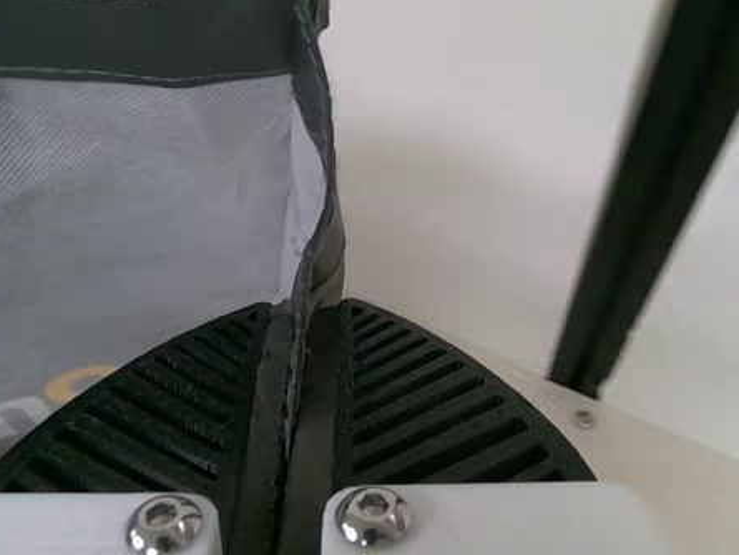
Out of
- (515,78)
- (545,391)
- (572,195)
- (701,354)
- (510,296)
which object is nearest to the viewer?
(515,78)

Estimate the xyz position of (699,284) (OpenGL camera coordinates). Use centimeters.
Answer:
(17.6, -0.4, -35.0)

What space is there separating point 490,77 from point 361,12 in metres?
0.076

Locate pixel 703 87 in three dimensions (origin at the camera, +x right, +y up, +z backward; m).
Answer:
(0.135, 0.077, -0.265)

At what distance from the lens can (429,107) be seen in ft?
1.161

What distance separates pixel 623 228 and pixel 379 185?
0.504ft

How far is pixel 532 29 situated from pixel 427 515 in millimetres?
271

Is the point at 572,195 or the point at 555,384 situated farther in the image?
the point at 555,384

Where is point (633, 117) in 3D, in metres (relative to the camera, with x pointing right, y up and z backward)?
(0.117, 0.071, -0.291)

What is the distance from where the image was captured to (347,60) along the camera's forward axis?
0.361 metres

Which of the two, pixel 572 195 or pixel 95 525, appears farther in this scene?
pixel 572 195

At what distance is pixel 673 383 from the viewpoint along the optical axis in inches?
16.59

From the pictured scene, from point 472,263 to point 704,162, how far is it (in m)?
0.170

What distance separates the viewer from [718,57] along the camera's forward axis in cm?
25.3

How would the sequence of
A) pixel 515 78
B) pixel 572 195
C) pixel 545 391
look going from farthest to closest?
pixel 545 391
pixel 572 195
pixel 515 78

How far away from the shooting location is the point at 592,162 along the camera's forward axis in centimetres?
32.6

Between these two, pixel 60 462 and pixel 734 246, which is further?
pixel 734 246

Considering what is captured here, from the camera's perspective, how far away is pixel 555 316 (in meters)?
0.430

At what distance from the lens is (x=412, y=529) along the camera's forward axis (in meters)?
0.063

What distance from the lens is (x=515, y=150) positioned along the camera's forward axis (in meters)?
0.346

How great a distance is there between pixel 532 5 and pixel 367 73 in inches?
4.16

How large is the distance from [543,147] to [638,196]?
0.052 metres

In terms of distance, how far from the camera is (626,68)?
280 mm
